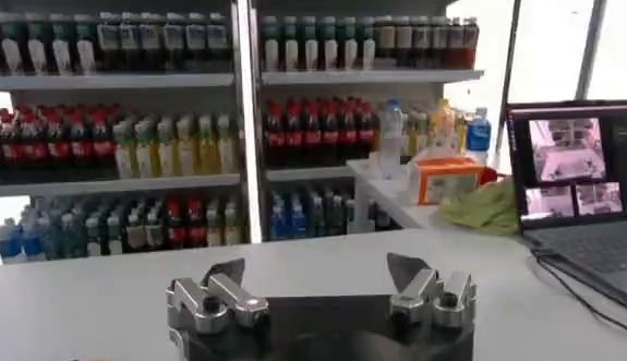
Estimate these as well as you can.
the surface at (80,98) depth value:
1.49m.
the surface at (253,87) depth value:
1.18m.
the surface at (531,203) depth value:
0.67m.
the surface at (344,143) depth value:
1.42m.
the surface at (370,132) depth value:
1.42m.
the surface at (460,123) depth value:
1.48m.
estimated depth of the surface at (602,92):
2.23m.
